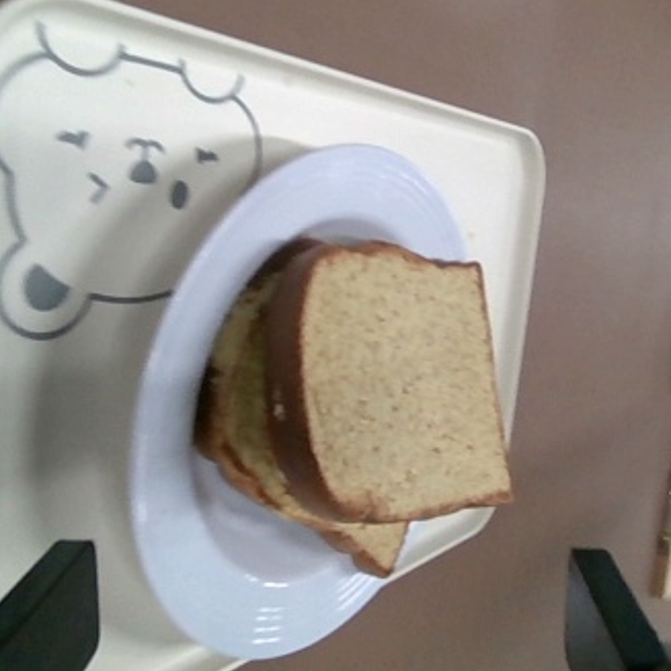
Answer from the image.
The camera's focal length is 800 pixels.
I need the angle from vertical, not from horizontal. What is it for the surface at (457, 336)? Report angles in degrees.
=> 72
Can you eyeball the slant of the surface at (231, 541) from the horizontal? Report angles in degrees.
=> 14
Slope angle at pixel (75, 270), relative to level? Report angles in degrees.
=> 3
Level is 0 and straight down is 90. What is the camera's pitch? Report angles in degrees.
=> 38
